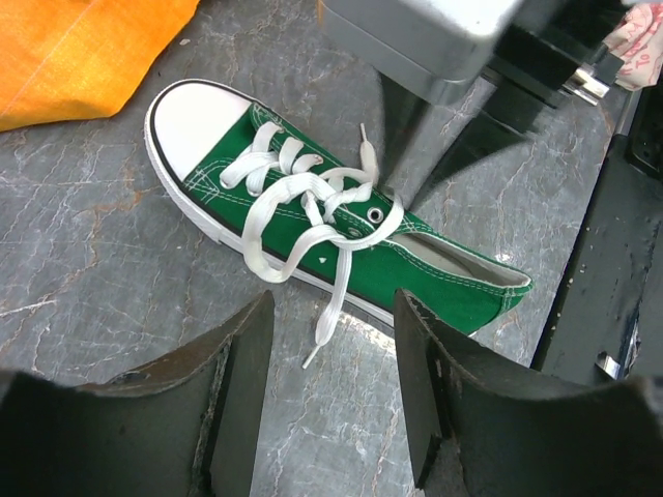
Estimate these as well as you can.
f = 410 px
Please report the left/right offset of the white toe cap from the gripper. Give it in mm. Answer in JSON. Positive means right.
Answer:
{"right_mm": -88}
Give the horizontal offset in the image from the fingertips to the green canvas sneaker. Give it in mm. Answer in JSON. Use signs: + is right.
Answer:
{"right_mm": -65}
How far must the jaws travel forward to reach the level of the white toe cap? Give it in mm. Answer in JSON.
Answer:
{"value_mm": 146}
